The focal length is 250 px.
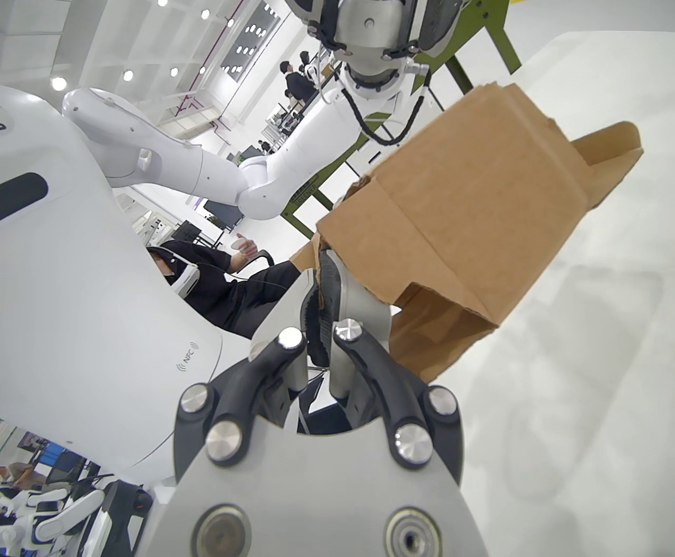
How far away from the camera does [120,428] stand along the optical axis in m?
0.254

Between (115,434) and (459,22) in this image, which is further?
(459,22)

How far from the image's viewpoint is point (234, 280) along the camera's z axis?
3.943 ft

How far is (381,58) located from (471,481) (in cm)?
40.8

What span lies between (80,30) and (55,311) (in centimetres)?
560.8

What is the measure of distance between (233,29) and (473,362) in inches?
298.27

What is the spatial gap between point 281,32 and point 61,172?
6963mm

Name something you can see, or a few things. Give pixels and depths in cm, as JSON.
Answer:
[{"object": "carton", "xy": [463, 201], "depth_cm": 10.3}]

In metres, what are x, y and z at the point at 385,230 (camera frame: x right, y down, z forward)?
(0.024, -0.016, 0.097)

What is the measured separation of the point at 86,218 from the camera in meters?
0.248

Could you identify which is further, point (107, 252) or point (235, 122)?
point (235, 122)

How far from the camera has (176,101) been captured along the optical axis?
5728 mm

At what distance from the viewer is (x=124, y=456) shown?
0.865ft

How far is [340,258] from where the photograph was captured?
0.103m

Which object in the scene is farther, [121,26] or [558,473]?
[121,26]

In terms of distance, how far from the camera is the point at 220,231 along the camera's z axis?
18.174ft

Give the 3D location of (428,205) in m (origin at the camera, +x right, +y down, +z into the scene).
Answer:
(0.043, -0.026, 0.100)

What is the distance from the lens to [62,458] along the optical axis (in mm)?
2389
